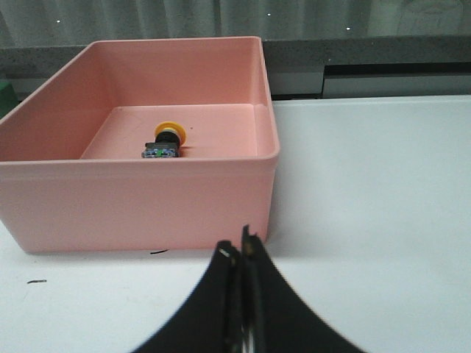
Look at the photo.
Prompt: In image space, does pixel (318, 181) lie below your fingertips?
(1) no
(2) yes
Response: (1) no

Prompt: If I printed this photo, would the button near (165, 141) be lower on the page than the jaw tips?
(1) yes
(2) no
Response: (2) no

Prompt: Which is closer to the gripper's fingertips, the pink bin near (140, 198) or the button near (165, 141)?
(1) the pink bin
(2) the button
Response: (1) the pink bin

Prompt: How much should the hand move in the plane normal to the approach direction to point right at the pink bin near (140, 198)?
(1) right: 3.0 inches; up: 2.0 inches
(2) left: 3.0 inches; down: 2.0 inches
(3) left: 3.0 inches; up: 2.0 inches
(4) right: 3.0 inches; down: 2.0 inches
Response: (2) left: 3.0 inches; down: 2.0 inches

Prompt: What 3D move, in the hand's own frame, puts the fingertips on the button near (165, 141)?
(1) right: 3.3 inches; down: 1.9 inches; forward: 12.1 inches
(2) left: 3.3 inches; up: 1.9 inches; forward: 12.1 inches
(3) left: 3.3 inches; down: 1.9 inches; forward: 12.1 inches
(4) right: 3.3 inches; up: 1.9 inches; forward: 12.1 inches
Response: (3) left: 3.3 inches; down: 1.9 inches; forward: 12.1 inches

